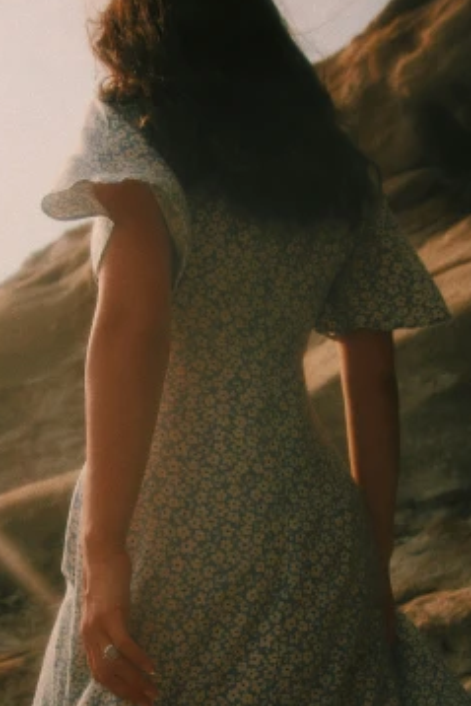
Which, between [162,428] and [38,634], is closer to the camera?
[162,428]

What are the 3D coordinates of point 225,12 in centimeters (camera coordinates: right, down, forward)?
(-2, -58, 170)

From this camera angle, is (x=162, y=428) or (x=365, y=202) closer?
(x=162, y=428)

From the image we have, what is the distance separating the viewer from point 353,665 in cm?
158

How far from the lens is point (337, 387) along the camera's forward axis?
4.09 metres

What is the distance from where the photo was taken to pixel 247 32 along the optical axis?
1.71 meters

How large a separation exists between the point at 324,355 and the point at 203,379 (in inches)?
112

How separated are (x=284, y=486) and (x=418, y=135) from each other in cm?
420

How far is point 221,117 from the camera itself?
1.67 meters

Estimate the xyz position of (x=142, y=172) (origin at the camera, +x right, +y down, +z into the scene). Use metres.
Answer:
(-0.15, -0.28, 1.51)

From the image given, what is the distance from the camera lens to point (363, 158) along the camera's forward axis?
6.16 feet

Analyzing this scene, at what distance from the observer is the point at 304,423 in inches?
66.4

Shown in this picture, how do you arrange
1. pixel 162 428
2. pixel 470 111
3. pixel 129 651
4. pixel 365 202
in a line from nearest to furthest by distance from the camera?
pixel 129 651, pixel 162 428, pixel 365 202, pixel 470 111

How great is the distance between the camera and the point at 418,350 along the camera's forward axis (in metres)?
3.88

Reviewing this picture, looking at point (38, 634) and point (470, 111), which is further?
point (470, 111)

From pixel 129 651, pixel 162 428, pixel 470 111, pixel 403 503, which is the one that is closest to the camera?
pixel 129 651

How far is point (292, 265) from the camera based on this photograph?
1762mm

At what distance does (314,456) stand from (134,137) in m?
0.61

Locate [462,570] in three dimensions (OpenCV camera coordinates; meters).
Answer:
(0.79, 0.76, 3.33)

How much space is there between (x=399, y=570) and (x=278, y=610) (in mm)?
2093

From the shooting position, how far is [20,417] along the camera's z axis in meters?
6.27

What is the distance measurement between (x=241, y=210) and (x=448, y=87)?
3893 mm

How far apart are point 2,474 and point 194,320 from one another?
15.1 ft
